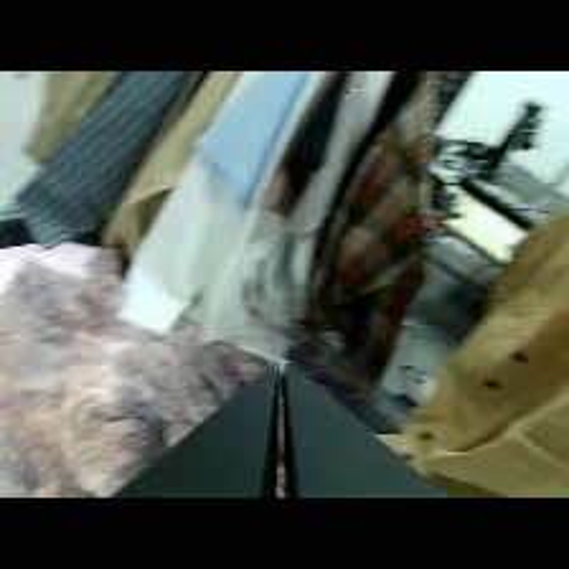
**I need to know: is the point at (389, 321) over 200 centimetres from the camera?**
No.

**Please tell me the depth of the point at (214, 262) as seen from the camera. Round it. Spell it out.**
Ninety-three centimetres.

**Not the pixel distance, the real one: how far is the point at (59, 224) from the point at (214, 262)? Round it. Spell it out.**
Twenty-eight centimetres.

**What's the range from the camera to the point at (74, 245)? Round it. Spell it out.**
One hundred eleven centimetres.

